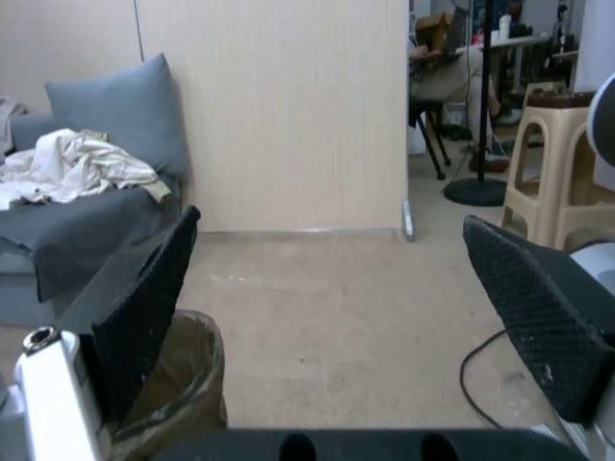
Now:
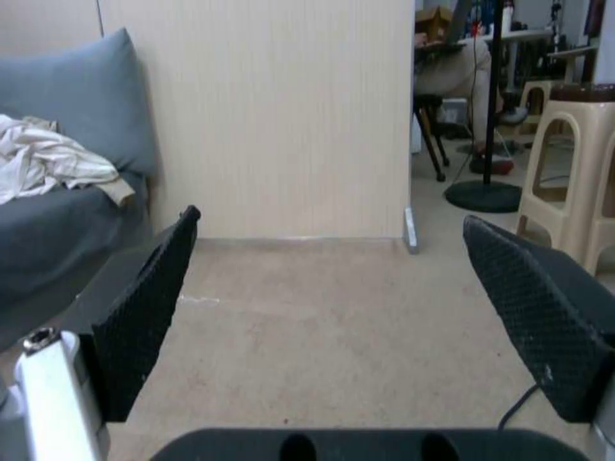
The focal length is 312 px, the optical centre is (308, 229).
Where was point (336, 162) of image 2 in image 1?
[342, 163]
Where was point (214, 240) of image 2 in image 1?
[237, 232]
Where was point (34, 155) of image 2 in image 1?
[92, 161]
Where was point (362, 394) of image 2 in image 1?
[361, 342]
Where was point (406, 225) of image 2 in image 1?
[404, 216]
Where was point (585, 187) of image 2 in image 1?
[553, 180]
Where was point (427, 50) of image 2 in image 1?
[426, 61]
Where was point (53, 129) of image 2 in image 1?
[104, 139]
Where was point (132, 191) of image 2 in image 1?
[169, 191]
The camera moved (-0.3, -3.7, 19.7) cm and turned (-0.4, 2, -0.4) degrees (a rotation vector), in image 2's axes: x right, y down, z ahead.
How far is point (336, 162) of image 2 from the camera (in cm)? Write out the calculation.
Match in image 1: (342, 163)
Lens distortion: small, but non-square pixels can throw off triangulation
Depth ≈ 127.2 cm
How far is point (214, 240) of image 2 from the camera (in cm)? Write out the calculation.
Match in image 1: (237, 232)
Lens distortion: small
Without the rotation = (237, 232) rotated by (0.4, -2, 0.4) degrees = (225, 229)
Disparity in x = 225 - 214 = 11 px
Pixels from centre = 225 - 308 = -83 px
Depth = (focal length · move right - pixels from centre · move ahead) / disparity = (312 · (-0.3) - (-83) · 19.7) / 11 = (-93.6 - (-1635.1)) / 11 = 1541.5 / 11 = 140.1 cm
